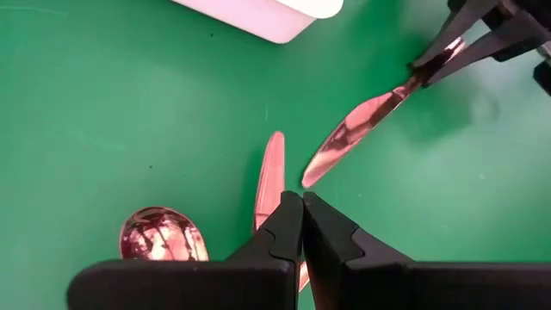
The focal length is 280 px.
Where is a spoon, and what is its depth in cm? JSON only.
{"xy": [159, 237], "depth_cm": 11.6}
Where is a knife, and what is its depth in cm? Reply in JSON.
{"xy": [372, 111], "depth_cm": 21.3}
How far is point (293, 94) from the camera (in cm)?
19.0
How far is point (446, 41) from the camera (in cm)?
23.2
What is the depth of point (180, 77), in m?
0.162
